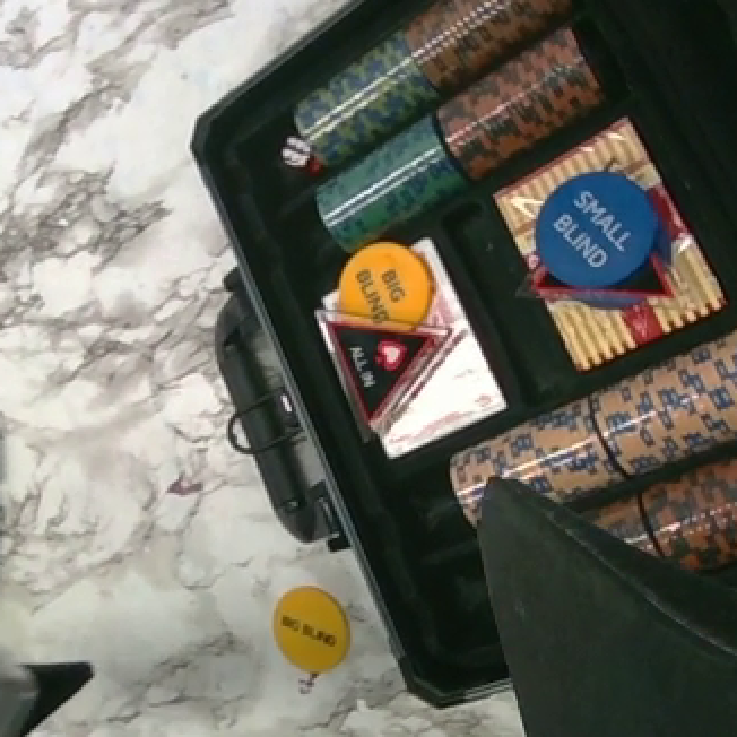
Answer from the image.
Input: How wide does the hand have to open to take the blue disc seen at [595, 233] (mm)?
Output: About 48 mm.
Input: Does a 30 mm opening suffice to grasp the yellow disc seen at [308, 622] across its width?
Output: No.
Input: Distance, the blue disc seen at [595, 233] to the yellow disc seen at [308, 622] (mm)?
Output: Somewhere around 261 mm.
